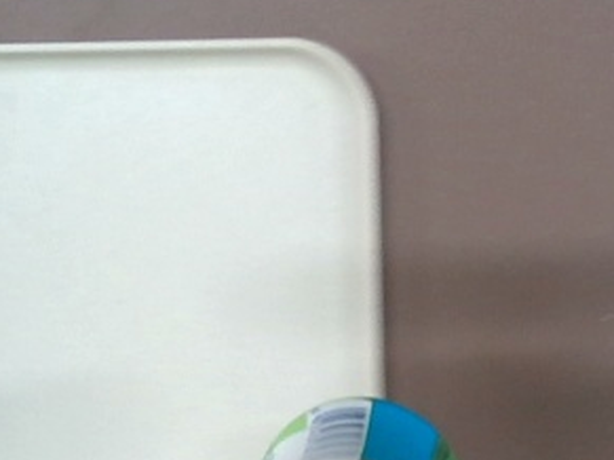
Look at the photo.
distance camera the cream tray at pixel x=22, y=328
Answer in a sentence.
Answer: Measured from the camera, the cream tray at pixel x=22, y=328 is 36.2 cm away.
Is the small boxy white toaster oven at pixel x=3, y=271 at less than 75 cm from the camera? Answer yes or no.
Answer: I'd need a view that shows the small boxy white toaster oven, and this one doesn't.
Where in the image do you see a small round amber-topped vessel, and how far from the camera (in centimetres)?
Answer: There isn't a small round amber-topped vessel in this view.
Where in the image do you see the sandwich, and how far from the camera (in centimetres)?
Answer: I'd need a view that shows the sandwich, and this one doesn't.
